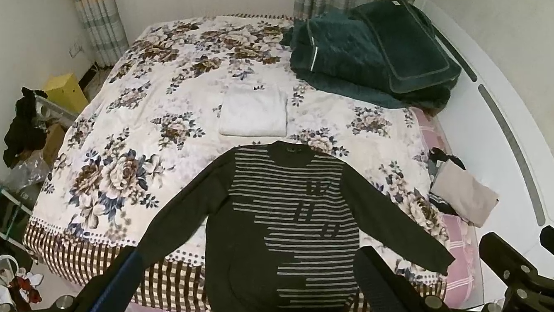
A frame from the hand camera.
I want to know how far the dark long-sleeved sweater is from the camera. Use cm.

77.1 cm

I want to know how far the folded white garment is from the camera. Use cm.

97.8 cm

I want to know how far the floral bed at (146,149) is from the camera. Use cm.

92.1 cm

Can you estimate how wide the folded white garment actually is in cm?

25.7 cm

